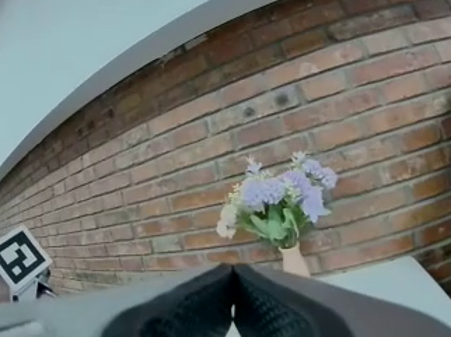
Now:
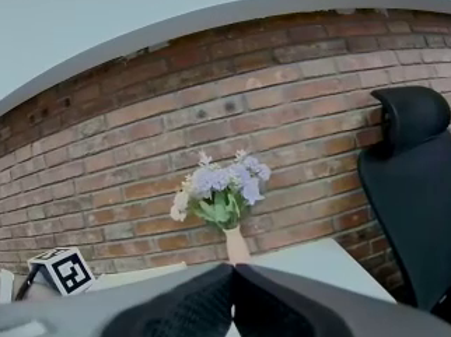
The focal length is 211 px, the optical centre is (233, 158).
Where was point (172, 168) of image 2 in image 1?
[220, 176]
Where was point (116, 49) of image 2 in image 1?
[152, 51]
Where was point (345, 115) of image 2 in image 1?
[425, 98]
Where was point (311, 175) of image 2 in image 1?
[388, 178]
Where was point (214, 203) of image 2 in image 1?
[268, 218]
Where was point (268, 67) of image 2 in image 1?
[324, 48]
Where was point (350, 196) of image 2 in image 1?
[436, 203]
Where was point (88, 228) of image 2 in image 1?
[137, 239]
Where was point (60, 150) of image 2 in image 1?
[108, 161]
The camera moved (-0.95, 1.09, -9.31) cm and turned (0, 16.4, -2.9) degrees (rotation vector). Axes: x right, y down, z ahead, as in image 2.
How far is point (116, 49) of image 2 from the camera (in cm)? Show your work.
Same point in image 1: (152, 51)
Lens distortion: too large to triangulate
Depth by eye ≈ 50.7 cm
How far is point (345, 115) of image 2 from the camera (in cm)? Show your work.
Same point in image 1: (425, 98)
Lens distortion: too large to triangulate
Depth by eye ≈ 58.4 cm
